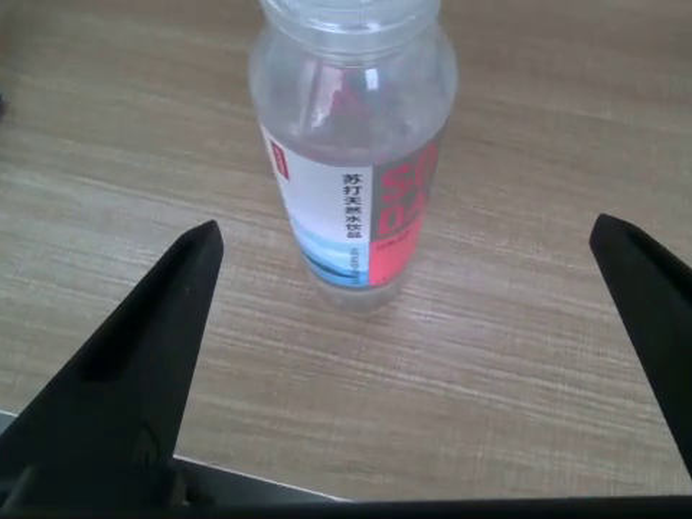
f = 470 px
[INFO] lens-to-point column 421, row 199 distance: 6.0 inches
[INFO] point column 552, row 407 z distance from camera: 9.6 inches
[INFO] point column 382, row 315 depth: 10.3 inches
